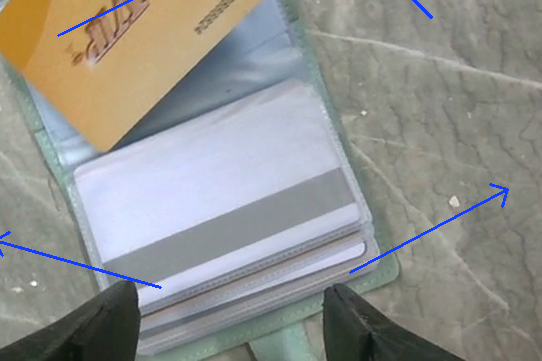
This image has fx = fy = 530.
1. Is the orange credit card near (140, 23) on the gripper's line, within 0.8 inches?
no
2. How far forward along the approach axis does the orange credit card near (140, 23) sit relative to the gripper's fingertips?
approx. 2.6 inches
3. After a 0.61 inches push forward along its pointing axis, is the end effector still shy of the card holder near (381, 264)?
yes
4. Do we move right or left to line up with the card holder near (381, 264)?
right
